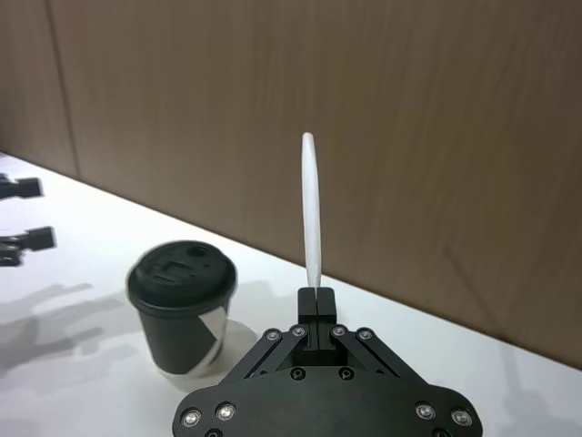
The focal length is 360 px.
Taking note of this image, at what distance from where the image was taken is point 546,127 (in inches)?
12.23

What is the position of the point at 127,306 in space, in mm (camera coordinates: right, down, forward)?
(-186, 101, 406)

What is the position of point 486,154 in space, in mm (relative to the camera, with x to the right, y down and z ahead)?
(187, -61, 342)

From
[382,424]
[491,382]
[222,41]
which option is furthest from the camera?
[222,41]

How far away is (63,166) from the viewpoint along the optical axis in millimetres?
696

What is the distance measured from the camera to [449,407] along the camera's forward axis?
0.100 metres

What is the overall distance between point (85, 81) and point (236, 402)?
625 mm

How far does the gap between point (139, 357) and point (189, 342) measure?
0.086m

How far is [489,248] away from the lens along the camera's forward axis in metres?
0.374

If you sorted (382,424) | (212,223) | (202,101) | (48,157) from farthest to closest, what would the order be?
(48,157) → (212,223) → (202,101) → (382,424)

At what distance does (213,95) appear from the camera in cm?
46.4

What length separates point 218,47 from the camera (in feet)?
1.422

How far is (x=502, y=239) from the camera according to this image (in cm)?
36.5

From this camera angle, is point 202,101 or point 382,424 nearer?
point 382,424

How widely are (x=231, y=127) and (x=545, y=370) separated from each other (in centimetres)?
45.2

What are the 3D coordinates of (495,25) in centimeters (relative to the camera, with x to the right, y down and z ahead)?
(17.3, -16.3, 30.1)

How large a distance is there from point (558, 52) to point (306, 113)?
0.777 ft

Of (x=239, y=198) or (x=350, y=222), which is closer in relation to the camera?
(x=350, y=222)

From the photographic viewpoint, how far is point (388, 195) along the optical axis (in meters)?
0.405

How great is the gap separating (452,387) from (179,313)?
0.266 meters

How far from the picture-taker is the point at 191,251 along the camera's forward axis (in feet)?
1.051

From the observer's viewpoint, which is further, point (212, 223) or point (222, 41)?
point (212, 223)

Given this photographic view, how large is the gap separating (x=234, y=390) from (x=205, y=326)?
0.196 metres
